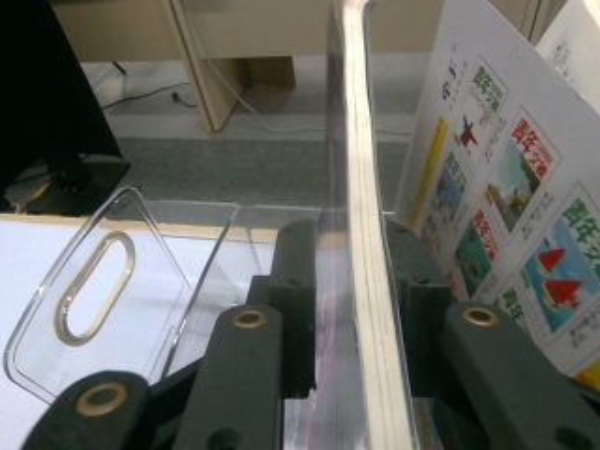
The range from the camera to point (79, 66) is 123.1 cm.
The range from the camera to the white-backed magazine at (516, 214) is 11.8 cm.
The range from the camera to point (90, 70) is 233.0 cm.
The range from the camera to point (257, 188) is 147.1 cm.
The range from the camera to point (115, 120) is 194.3 cm.
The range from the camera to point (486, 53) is 12.5 cm.
